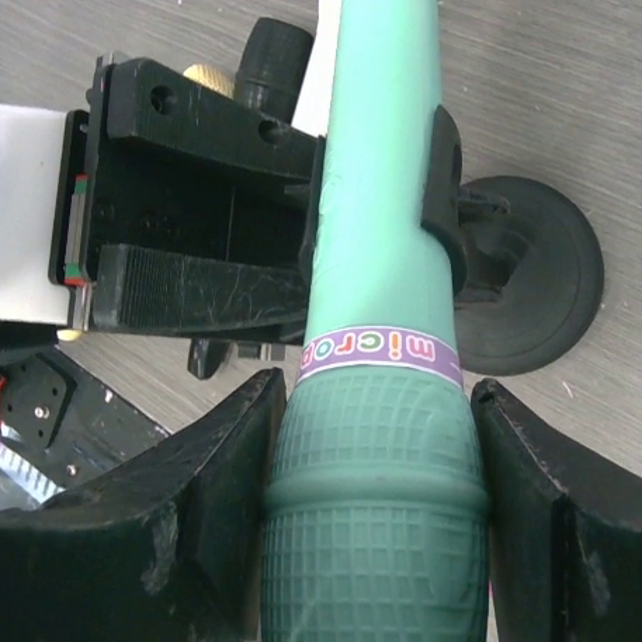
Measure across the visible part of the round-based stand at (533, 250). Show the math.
Actual size ≈ 10.7 cm
Opposite edges: (524, 373), (538, 183)
Size in pixels = √((538 - 524)² + (373 - 183)²) = 191 px
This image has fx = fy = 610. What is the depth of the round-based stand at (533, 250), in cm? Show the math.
Depth = focal length · actual size / size in pixels = 610 · 10.7 / 191 = 34.2 cm
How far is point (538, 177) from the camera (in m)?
0.340
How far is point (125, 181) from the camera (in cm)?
16.5
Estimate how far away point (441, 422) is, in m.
0.113
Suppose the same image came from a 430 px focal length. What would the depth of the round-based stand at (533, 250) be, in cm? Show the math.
Depth = focal length · actual size / size in pixels = 430 · 10.7 / 191 = 24.1 cm
